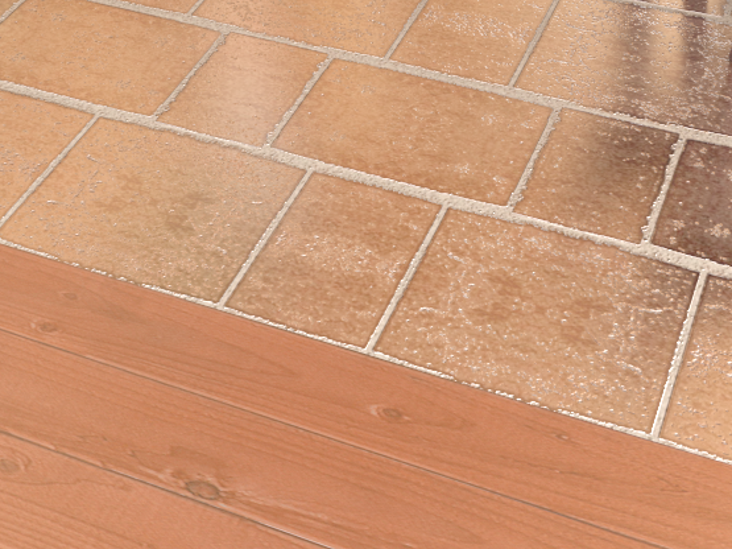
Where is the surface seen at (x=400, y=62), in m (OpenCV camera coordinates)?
(0.08, -0.49, 2.69)

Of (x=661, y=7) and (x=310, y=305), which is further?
(x=661, y=7)

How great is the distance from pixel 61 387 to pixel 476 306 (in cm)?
76

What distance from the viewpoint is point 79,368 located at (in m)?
2.09

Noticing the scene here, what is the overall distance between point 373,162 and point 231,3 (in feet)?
2.30

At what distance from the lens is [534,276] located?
2.21 meters

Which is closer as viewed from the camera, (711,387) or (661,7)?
(711,387)

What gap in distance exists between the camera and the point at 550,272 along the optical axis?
2.22 metres

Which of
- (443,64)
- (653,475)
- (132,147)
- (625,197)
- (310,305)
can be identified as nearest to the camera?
(653,475)

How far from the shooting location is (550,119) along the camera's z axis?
2529 mm

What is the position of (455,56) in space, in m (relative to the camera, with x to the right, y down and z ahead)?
(0.21, -0.50, 2.70)

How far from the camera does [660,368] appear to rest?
2048mm

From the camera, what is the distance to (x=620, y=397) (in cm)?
201

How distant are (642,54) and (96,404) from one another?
1.47 meters

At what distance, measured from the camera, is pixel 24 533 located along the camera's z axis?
1.87 metres

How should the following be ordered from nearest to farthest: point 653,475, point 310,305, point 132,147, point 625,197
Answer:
point 653,475 → point 310,305 → point 625,197 → point 132,147

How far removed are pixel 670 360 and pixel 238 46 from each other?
1.29m

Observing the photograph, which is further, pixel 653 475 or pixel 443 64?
pixel 443 64

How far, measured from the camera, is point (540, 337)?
83.0 inches

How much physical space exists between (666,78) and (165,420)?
4.49ft

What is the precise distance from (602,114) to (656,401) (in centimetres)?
78

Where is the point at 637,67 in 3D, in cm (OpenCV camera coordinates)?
(62, -47, 264)

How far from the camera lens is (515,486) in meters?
1.89
